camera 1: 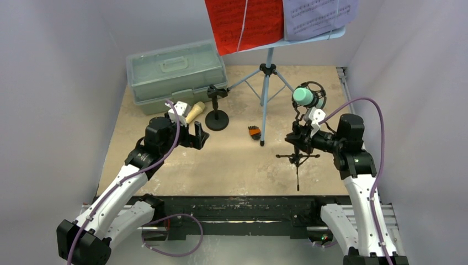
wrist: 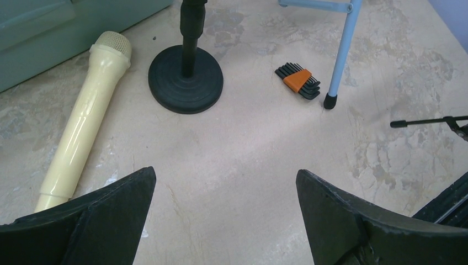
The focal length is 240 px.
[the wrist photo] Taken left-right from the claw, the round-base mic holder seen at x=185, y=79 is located 6.6 cm left.
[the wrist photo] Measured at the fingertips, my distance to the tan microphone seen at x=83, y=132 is 21.9 cm.
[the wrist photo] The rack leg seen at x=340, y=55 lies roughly 28.3 cm from the fingertips.
